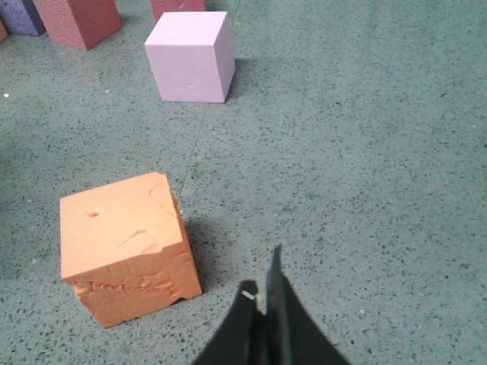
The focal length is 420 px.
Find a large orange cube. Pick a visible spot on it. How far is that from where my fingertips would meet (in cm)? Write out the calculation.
Where the fingertips would meet: at (268, 311), depth: about 11.7 cm
Large orange cube: at (127, 265), depth: about 22.5 cm
Forward = object depth - fingertip depth = 22.5 - 11.7 = 10.8 cm
Right of the fingertips: about -7.2 cm
Down from the fingertips: about 0.5 cm
Distance = sqrt(forward^2 + right^2 + down^2) = sqrt(10.8^2 + (-7.2)^2 + 0.5^2) = 13.0 cm
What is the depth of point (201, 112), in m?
0.397
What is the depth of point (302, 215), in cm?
30.6
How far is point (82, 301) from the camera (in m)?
0.233
